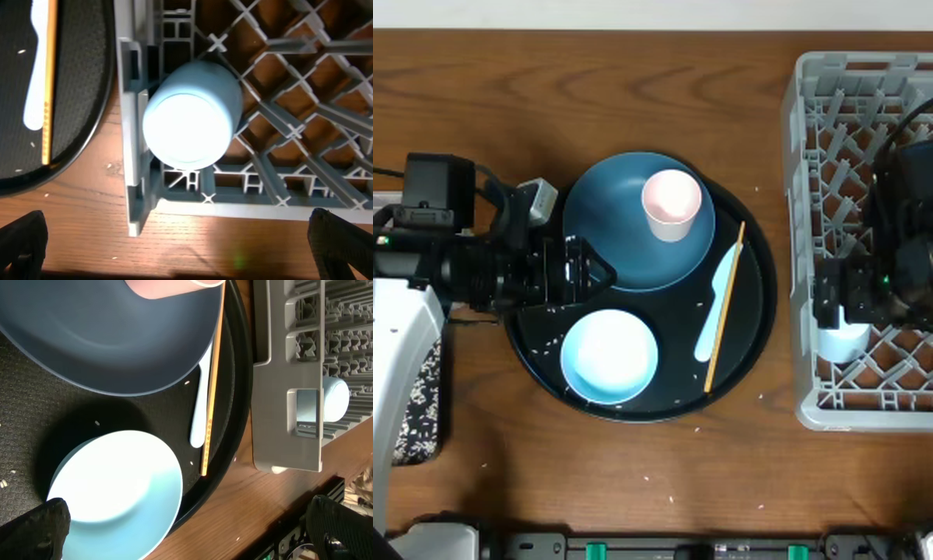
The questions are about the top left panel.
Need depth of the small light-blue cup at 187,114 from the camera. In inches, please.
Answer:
6 in.
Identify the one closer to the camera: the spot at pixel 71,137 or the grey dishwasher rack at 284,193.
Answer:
The grey dishwasher rack at 284,193.
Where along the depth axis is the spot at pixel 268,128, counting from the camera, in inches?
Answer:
10 in.
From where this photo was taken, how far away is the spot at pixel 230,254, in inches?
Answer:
12 in.
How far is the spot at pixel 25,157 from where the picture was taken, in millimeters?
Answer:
279 mm.
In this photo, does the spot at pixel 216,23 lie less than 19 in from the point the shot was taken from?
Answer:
Yes.
